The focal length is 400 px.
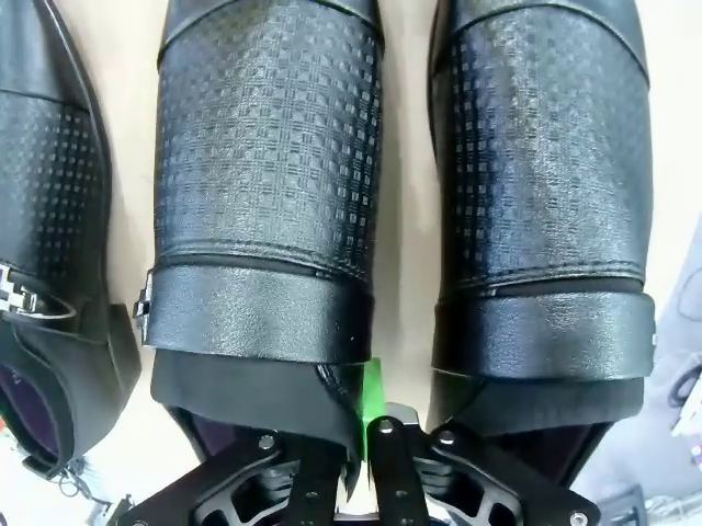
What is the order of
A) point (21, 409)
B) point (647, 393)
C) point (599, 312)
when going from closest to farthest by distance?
point (599, 312), point (21, 409), point (647, 393)

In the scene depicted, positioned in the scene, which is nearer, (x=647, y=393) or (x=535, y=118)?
(x=535, y=118)

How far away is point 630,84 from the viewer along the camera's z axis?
92 millimetres

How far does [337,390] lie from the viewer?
0.331 ft

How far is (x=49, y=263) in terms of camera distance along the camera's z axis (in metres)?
0.139

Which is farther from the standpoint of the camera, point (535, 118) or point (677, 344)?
point (677, 344)

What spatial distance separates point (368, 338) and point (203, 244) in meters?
0.054

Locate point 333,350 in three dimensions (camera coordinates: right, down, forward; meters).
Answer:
(-0.005, 0.021, 0.103)

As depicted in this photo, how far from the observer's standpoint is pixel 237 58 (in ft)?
0.325

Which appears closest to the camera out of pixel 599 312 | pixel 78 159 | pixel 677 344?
pixel 599 312

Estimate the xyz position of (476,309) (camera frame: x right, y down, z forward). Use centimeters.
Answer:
(3.4, 1.0, 10.4)

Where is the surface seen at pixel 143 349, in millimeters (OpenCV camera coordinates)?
(-134, 50, 230)

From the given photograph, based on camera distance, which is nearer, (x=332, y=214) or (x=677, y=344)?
(x=332, y=214)

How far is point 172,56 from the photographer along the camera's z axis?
10.9cm

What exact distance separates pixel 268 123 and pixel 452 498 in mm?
113

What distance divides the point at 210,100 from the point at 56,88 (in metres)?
0.096

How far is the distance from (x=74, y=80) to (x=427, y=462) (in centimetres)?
20.2

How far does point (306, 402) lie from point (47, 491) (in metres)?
1.196

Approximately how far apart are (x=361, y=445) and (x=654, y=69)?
0.188 metres

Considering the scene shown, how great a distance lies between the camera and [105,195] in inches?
6.65

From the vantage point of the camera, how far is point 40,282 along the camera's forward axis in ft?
0.439

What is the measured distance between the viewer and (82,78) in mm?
138

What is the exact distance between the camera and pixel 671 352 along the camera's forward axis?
1243 mm
